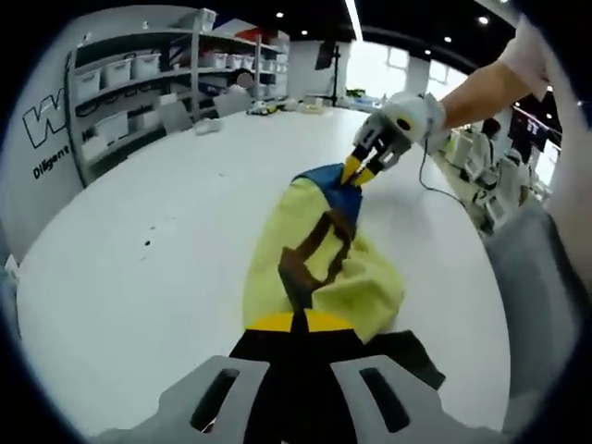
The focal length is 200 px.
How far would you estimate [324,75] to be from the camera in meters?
4.21

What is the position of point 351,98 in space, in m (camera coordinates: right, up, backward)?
(0.947, 2.267, -3.034)

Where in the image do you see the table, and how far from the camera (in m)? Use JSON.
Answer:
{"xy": [158, 231], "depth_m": 0.265}

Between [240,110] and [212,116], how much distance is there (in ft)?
4.28

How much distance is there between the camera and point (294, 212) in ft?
0.82

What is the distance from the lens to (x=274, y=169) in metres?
0.45

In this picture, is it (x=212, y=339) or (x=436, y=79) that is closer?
(x=212, y=339)

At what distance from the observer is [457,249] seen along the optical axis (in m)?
0.27

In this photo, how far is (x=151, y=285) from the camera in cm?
19.0

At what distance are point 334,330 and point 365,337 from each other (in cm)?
8.9

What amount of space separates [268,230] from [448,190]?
0.53m

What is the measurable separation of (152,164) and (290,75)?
5.53 m

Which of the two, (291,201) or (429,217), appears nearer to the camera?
(291,201)

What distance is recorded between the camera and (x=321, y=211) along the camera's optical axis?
0.829ft

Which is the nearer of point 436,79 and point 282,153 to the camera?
point 282,153

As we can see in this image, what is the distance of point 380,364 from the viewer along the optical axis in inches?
2.07

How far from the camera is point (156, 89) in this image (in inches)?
63.66

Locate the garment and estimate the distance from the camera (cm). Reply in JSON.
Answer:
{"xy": [319, 259], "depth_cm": 21.6}

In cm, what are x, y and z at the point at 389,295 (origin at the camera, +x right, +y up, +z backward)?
(7.8, -6.4, -14.8)
